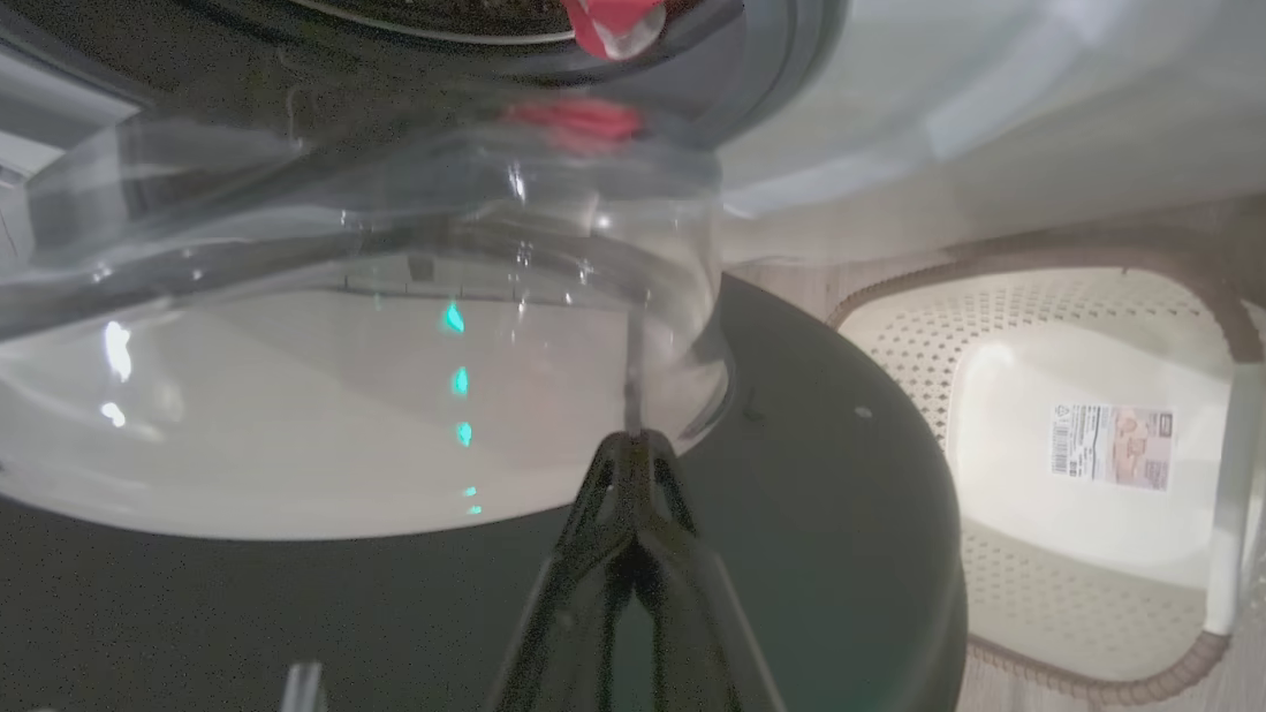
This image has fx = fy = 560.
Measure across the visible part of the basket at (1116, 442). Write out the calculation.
Actual size ≈ 22.2 cm
Opposite edges: (1036, 252), (1211, 666)
Size in the image = √((1211 - 1036)² + (666 - 252)²) = 449 px
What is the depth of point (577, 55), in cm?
38.0
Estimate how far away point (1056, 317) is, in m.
0.440
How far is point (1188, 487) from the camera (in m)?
0.363
